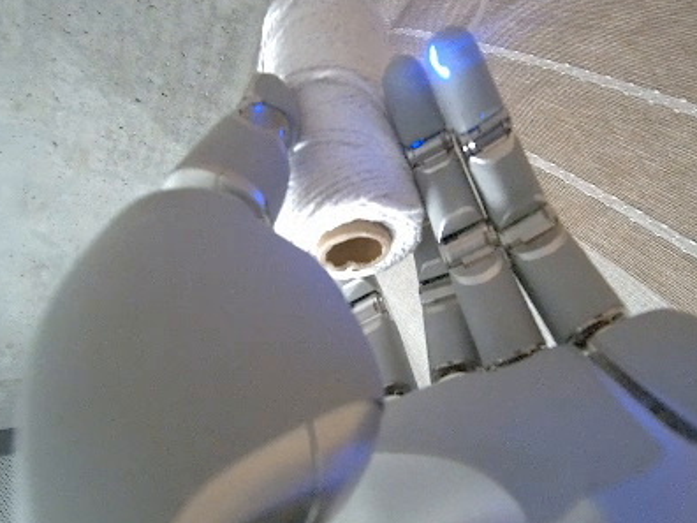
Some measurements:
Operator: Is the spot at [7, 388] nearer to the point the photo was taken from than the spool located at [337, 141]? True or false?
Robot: False
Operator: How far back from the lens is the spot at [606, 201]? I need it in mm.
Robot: Estimated at 444 mm.
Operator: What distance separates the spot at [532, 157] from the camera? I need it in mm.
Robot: 528 mm or so.
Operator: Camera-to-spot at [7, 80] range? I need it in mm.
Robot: I'd estimate 819 mm.
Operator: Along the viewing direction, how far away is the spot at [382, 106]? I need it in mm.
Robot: I'd say 132 mm.
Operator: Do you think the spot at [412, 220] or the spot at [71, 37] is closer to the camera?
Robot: the spot at [412, 220]
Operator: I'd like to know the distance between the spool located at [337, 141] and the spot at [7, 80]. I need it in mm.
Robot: I'd say 994 mm.
